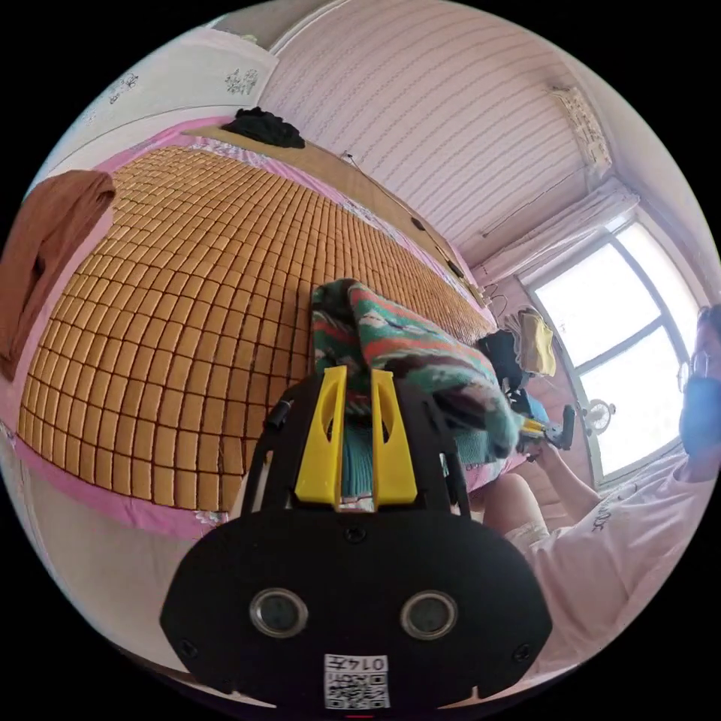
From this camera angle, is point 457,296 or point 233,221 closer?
point 233,221

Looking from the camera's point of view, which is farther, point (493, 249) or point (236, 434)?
point (493, 249)

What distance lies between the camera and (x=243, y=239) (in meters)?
0.290

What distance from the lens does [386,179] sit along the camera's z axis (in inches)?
49.46

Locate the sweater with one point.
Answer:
(398, 338)

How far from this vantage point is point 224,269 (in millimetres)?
246

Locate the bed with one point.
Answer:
[173, 315]

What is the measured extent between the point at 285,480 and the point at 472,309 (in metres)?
1.222

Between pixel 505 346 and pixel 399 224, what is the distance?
0.785 metres

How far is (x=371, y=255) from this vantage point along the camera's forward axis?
549mm

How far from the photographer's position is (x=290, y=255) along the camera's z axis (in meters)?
0.342

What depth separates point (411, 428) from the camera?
8.4 cm

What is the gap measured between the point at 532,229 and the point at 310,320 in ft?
8.570

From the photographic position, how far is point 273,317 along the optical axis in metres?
0.270

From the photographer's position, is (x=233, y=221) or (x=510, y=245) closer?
(x=233, y=221)

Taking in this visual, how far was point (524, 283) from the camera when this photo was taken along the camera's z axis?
1789 mm

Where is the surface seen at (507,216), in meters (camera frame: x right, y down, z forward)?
(1.406, -1.488, 1.455)

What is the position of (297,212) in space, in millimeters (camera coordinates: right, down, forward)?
(-163, -381, 420)

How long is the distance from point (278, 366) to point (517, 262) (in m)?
2.433
